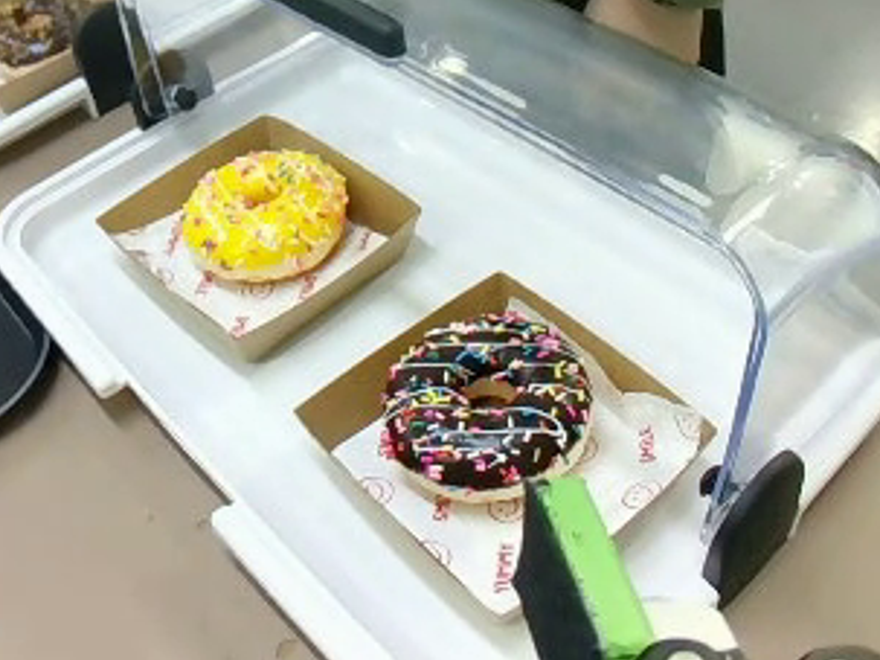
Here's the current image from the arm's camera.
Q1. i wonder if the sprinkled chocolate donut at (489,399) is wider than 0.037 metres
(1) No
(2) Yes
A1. (2) Yes

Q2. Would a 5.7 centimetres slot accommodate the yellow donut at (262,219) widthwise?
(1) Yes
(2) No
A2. (2) No

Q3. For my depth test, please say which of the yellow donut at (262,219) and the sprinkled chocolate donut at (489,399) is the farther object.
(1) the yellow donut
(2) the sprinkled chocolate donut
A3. (1) the yellow donut

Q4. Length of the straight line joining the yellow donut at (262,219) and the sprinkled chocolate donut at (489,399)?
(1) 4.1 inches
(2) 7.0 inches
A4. (2) 7.0 inches

